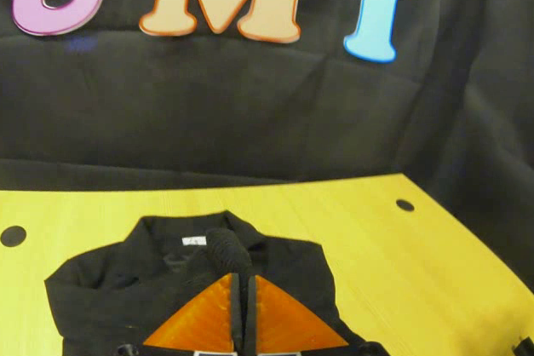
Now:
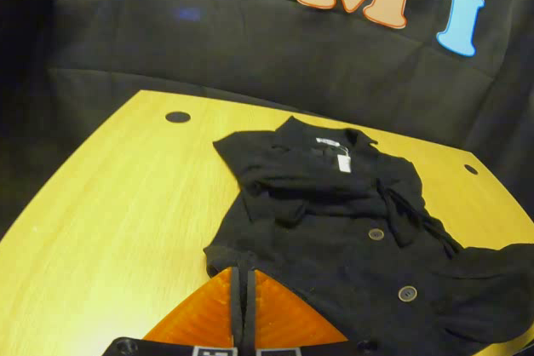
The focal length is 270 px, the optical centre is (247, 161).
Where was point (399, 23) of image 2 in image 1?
[291, 34]
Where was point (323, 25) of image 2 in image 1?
[186, 57]
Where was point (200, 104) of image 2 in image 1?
[41, 206]
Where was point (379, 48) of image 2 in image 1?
[266, 73]
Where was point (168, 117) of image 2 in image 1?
[3, 238]
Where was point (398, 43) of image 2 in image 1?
[292, 62]
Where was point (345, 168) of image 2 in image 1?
hidden
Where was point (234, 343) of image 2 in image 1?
on the gripper
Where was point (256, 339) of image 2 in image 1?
on the gripper
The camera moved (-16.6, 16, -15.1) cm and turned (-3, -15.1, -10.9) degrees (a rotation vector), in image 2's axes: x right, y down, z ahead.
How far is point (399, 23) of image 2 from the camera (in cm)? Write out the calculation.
In image 1: (291, 34)
Lens distortion: too large to triangulate
Depth by eye ≈ 60.5 cm
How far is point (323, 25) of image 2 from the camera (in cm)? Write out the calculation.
In image 1: (186, 57)
Lens distortion: too large to triangulate
Depth by eye ≈ 66.3 cm
